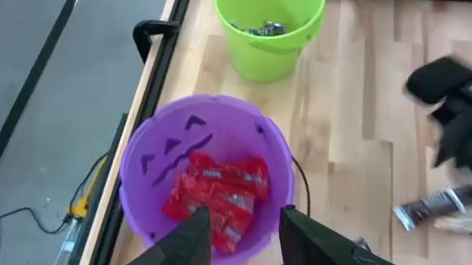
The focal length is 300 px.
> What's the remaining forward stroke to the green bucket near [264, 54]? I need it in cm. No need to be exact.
33
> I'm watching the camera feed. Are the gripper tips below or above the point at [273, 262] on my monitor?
above
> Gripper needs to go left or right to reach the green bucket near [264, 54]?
right
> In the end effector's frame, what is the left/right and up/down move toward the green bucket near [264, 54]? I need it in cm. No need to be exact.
right 5 / up 6
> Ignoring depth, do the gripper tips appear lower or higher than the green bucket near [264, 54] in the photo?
lower
